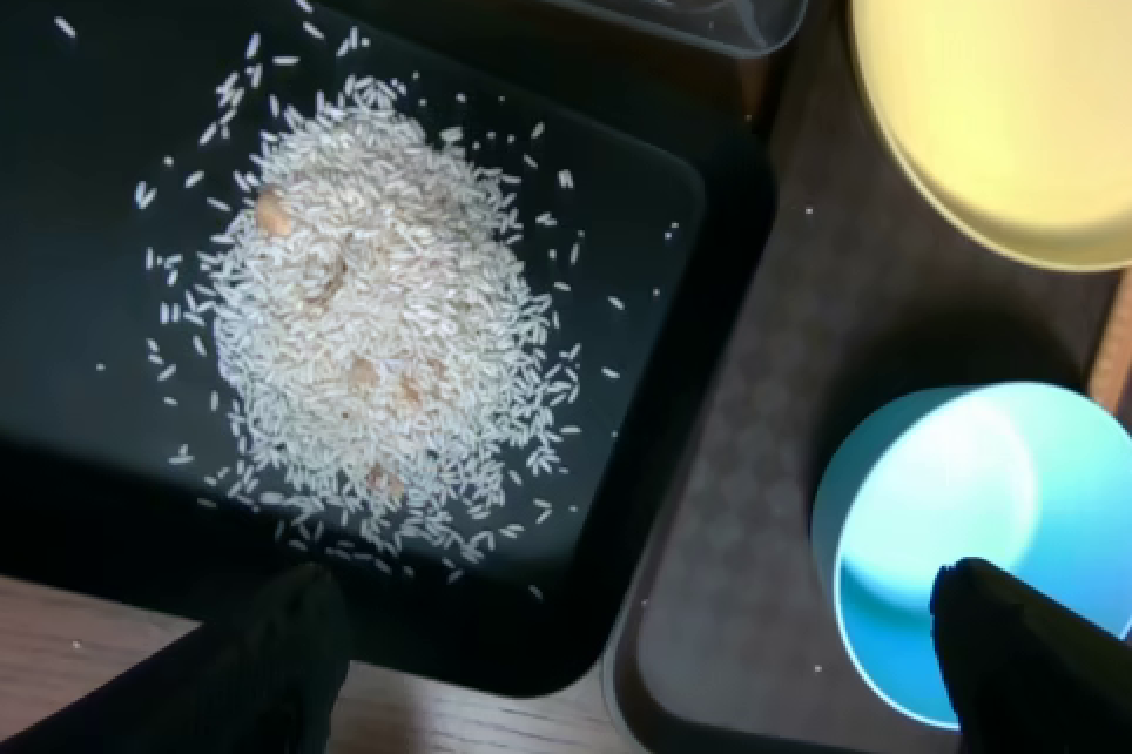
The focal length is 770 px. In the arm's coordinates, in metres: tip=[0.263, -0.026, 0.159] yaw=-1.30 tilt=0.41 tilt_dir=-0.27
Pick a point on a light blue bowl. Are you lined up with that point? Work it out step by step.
Light blue bowl: at (992, 473)
Going straight down, the gripper lands at: (525, 379)
Gap right in the image ≈ 0.179 m
Gap up in the image ≈ -0.042 m
Image right, in the arm's axes = (cos(yaw), sin(yaw)) = (cos(-1.30), sin(-1.30)) = (0.267, -0.964)
Image up, in the arm's axes = (-sin(yaw), cos(yaw)) = (0.964, 0.267)
Move = gap right * image right + gap up * image up = 0.179 * (0.267, -0.964) + (-0.042) * (0.964, 0.267) = (0.007, -0.184) m
Goal = tip + move = (0.263, -0.026) + (0.007, -0.184) = (0.270, -0.210) m
Length of the move = sqrt(0.007^2 + (-0.184)^2) = 0.184 m
Lined up (within 0.02 m)? 0.184 >= 0.02, so no
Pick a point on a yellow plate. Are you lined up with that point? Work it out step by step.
Yellow plate: at (1086, 38)
Going straight down, the gripper lands at: (525, 379)
Gap right in the image ≈ 0.206 m
Gap up in the image ≈ 0.124 m
Image right, in the arm's axes = (cos(yaw), sin(yaw)) = (cos(-1.30), sin(-1.30)) = (0.267, -0.964)
Image up, in the arm's axes = (-sin(yaw), cos(yaw)) = (0.964, 0.267)
Move = gap right * image right + gap up * image up = 0.206 * (0.267, -0.964) + 0.124 * (0.964, 0.267) = (0.175, -0.165) m
Goal = tip + move = (0.263, -0.026) + (0.175, -0.165) = (0.438, -0.191) m
Length of the move = sqrt(0.175^2 + (-0.165)^2) = 0.241 m
Lined up (within 0.02 m)? 0.241 >= 0.02, so no
